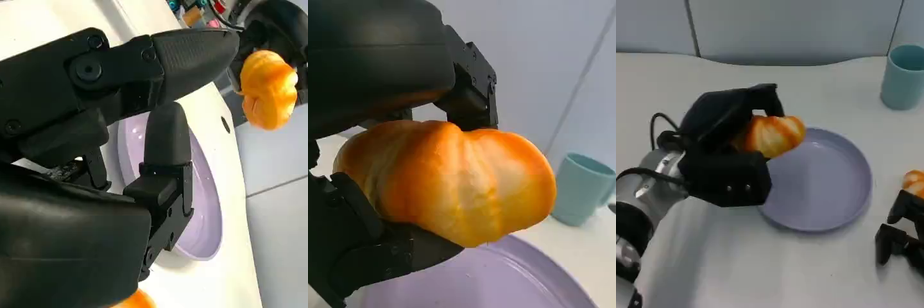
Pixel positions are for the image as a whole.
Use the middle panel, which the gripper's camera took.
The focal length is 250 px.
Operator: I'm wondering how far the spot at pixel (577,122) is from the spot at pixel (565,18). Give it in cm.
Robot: ~20.0cm.
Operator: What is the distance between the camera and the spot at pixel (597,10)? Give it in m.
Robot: ~0.410m.
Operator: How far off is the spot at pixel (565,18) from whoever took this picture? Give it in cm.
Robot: ~41.2cm.
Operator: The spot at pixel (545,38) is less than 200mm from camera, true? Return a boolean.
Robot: False
